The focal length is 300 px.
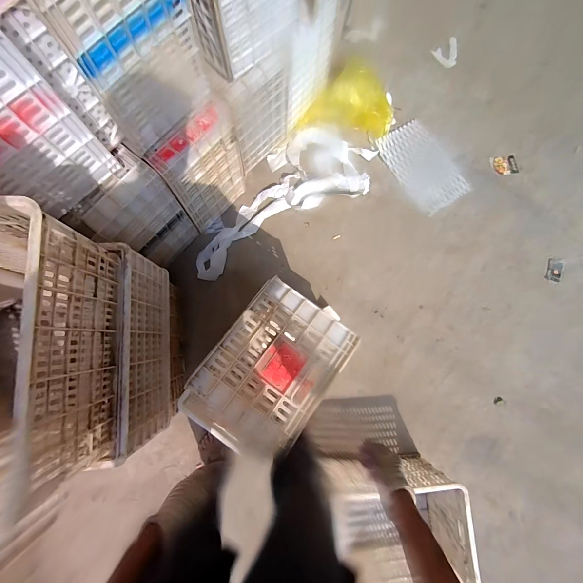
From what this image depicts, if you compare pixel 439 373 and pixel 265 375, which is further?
pixel 439 373

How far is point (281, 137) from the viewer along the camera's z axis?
1315 mm

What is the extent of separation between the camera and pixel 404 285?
1353 millimetres

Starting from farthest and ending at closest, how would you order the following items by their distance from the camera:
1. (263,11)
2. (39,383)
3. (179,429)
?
1. (179,429)
2. (263,11)
3. (39,383)

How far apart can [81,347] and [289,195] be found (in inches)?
40.78

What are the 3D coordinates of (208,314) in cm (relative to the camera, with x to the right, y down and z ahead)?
(-35.2, 9.6, 125.5)

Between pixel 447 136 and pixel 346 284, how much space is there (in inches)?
34.68

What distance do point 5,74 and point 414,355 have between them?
1.440 m

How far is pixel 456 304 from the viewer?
4.491 feet

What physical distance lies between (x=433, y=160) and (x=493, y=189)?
31.4cm

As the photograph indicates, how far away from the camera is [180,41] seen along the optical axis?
68.1 cm

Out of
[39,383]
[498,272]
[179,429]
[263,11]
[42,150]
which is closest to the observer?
[39,383]

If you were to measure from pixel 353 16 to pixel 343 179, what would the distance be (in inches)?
31.33

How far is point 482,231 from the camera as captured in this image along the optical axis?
4.384ft

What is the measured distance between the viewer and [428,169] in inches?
55.12

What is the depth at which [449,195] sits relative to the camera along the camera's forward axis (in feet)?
4.396

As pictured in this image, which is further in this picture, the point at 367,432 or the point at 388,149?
the point at 388,149

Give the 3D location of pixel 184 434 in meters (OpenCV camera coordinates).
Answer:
(-0.438, 0.584, 1.211)

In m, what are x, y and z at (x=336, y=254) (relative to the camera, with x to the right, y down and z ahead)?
(0.201, -0.166, 1.336)

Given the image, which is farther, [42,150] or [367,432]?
[367,432]

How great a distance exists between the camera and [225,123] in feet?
2.976

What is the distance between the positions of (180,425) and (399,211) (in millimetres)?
1321

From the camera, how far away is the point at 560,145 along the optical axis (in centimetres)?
154.9
